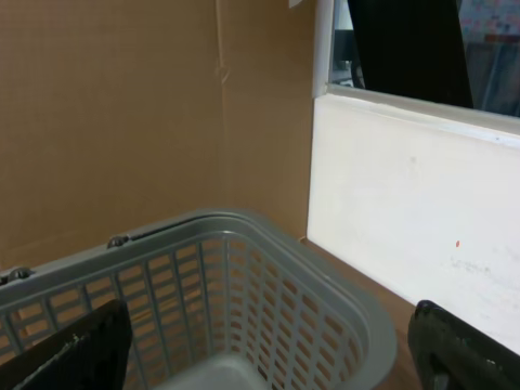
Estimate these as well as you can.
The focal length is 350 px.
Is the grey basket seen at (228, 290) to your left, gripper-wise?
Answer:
yes
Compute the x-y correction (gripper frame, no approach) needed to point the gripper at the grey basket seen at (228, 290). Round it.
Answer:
left 6cm, down 27cm
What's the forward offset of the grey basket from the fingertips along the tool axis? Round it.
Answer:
roughly 31cm
